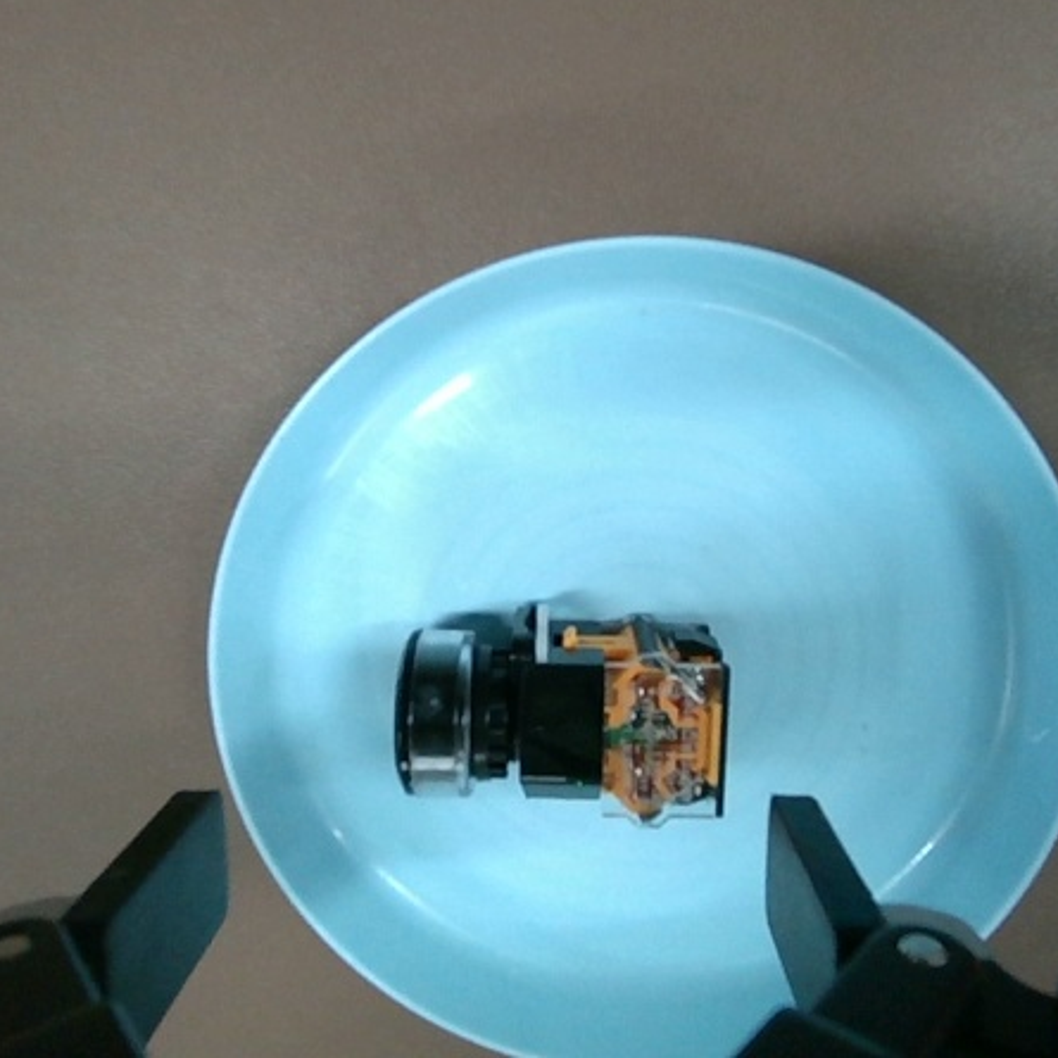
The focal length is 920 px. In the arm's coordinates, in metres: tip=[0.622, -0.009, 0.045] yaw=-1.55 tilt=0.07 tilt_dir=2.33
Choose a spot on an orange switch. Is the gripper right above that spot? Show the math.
Orange switch: at (571, 719)
Where the gripper would land: (509, 791)
Offset right in the image ≈ 0.013 m
Offset up in the image ≈ 0.017 m
Image right, in the arm's axes = (cos(yaw), sin(yaw)) = (cos(-1.55), sin(-1.55)) = (0.021, -1.000)
Image up, in the arm's axes = (-sin(yaw), cos(yaw)) = (1.000, 0.021)
Move = offset right · image right + offset up · image up = 0.013 · (0.021, -1.000) + 0.017 · (1.000, 0.021) = (0.017, -0.013) m
Target = tip + move = (0.622, -0.009) + (0.017, -0.013) = (0.639, -0.022) m
Distance to move = √(0.017² + (-0.013)²) = 0.021 m
Lined up (within 0.02 m)? 0.021 ≥ 0.02, so no
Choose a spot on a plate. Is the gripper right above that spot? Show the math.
Plate: at (738, 443)
Where the gripper would land: (509, 791)
Offset right in the image ≈ 0.048 m
Offset up in the image ≈ 0.068 m
Image right, in the arm's axes = (cos(yaw), sin(yaw)) = (cos(-1.55), sin(-1.55)) = (0.021, -1.000)
Image up, in the arm's axes = (-sin(yaw), cos(yaw)) = (1.000, 0.021)
Move = offset right · image right + offset up · image up = 0.048 · (0.021, -1.000) + 0.068 · (1.000, 0.021) = (0.069, -0.047) m
Target = tip + move = (0.622, -0.009) + (0.069, -0.047) = (0.691, -0.056) m
Distance to move = √(0.069² + (-0.047)²) = 0.083 m
Lined up (within 0.02 m)? 0.083 ≥ 0.02, so no
